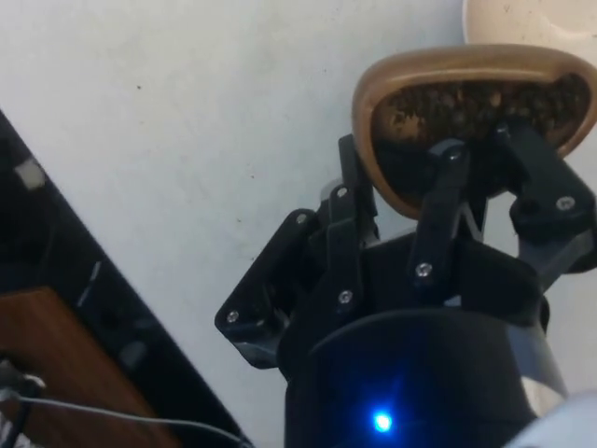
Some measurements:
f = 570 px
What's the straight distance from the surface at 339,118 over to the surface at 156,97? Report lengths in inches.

6.1 inches

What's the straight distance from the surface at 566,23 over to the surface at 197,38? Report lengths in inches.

9.7 inches

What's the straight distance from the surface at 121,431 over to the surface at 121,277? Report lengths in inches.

16.4 inches

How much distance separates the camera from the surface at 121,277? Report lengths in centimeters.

63.5 centimeters

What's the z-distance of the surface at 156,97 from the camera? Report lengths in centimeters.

46.5 centimeters

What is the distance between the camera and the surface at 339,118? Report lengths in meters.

0.419 meters

